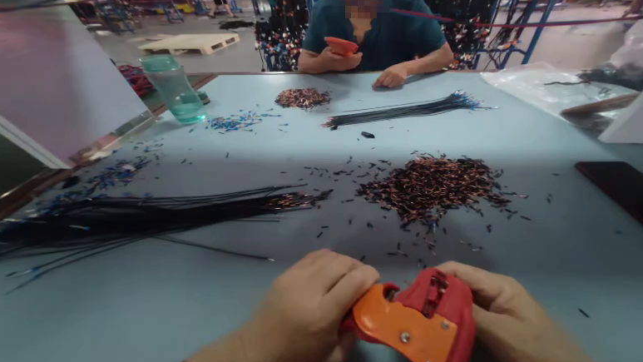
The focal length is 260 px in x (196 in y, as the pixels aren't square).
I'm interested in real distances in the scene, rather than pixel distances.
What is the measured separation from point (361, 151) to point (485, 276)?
31.1 centimetres

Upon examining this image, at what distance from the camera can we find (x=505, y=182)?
0.389 metres

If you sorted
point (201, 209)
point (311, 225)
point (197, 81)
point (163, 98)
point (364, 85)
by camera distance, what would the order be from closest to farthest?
point (311, 225) → point (201, 209) → point (163, 98) → point (364, 85) → point (197, 81)

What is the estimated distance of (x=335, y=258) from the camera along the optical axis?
0.266 meters

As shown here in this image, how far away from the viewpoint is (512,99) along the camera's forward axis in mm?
577

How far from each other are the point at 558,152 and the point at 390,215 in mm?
353

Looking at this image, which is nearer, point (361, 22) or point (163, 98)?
point (163, 98)

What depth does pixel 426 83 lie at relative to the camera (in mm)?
697

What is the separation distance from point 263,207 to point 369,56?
2.468ft

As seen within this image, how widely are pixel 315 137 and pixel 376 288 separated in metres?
0.378

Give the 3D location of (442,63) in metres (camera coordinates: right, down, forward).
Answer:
(0.391, -0.493, 0.737)

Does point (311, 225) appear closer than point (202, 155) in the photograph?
Yes

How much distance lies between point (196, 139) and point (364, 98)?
417 mm

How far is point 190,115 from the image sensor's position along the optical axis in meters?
0.633

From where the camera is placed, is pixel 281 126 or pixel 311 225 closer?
pixel 311 225

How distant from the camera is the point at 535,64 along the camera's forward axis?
0.685 metres

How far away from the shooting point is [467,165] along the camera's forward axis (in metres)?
0.419

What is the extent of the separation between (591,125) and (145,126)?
95.9 cm

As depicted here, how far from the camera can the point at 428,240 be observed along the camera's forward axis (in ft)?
1.105

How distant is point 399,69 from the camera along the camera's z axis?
2.125 feet

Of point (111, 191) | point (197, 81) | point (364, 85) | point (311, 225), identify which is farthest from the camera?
point (197, 81)

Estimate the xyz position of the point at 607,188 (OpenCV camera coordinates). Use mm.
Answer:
(422, 16, 362)

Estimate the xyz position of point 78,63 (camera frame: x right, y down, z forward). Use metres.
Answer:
(-0.430, -0.274, 0.457)
